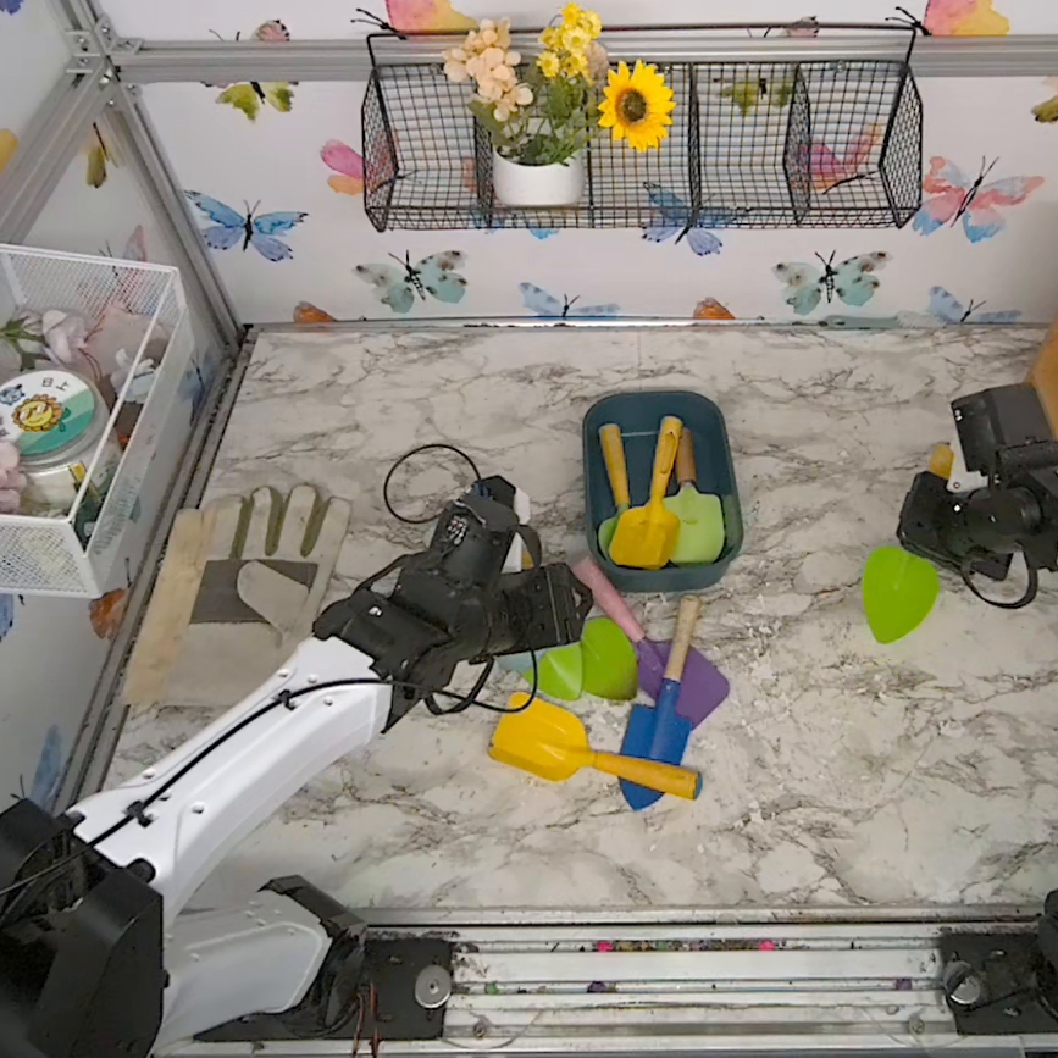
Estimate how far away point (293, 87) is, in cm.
100.3
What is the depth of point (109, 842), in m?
0.431
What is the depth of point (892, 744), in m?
0.887
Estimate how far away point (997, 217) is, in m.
1.137
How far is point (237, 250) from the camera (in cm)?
116.8
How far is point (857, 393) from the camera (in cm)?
117.0
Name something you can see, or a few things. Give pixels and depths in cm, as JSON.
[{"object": "white wire side basket", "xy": [28, 439], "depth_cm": 65.5}, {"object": "round green tin", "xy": [49, 416], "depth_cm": 66.8}]
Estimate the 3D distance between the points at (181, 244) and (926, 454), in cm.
93.9
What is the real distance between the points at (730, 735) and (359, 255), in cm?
74.4
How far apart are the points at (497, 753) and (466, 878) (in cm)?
10.7
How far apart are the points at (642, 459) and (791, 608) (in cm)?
24.1
